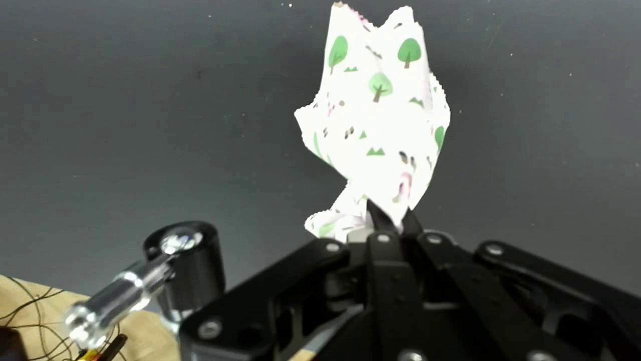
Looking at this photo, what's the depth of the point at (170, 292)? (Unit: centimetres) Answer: Approximately 16cm.
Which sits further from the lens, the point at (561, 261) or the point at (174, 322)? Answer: That's the point at (561, 261).
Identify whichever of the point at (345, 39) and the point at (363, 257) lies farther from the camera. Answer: My answer is the point at (345, 39).
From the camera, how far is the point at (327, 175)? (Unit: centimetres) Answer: Around 37cm.
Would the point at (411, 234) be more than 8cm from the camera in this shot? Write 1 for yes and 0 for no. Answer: 1
